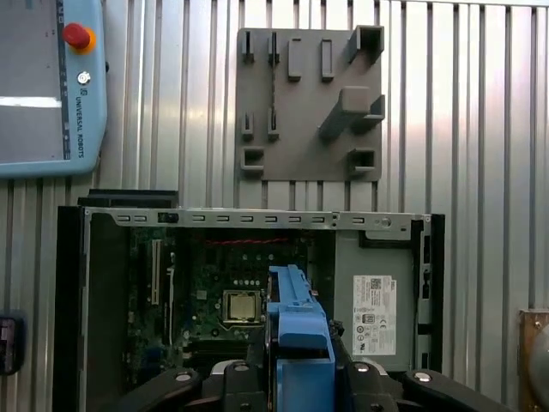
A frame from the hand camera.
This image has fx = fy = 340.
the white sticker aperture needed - 4.2 cm
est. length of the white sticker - 7.8 cm
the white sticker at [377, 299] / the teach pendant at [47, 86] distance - 48.7 cm
